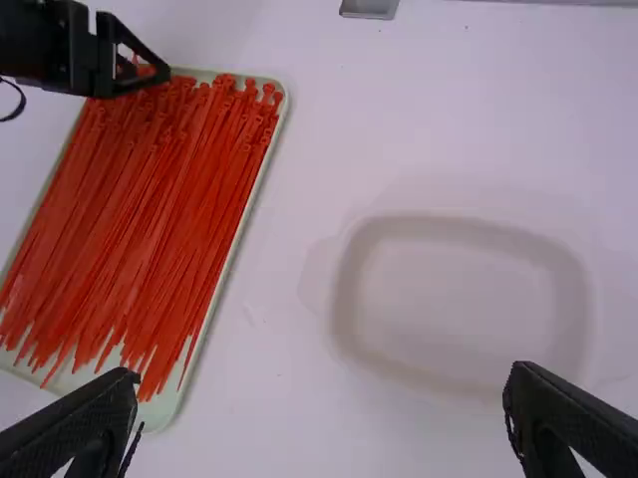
* **estimated depth of the container @ (345,299):** 33.6 cm
* **nearest pick (the point at (18,51), the point at (236,116)):** The point at (18,51)
* **est. distance the point at (236,116) to the container @ (345,299):** 22.9 cm
* **the point at (459,219) ↔ the point at (427,199) distance:** 5.0 cm
